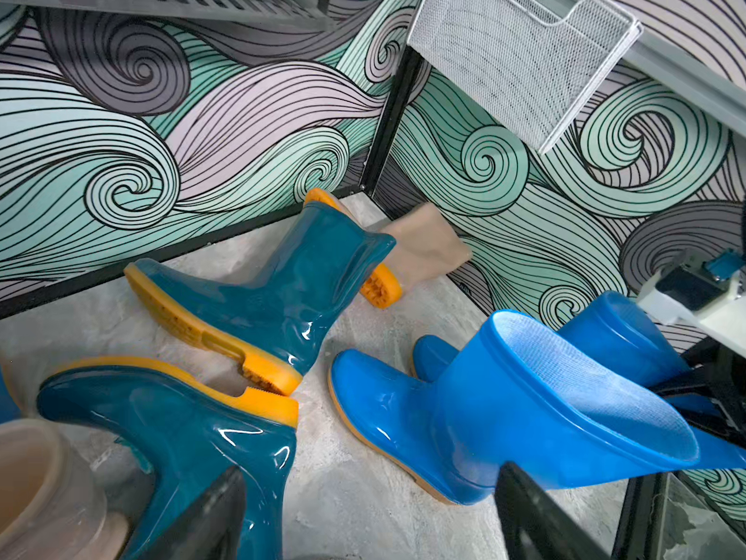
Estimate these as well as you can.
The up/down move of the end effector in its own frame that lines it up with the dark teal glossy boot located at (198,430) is 6.4 inches down.
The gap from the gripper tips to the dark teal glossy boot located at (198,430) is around 11.0 inches.
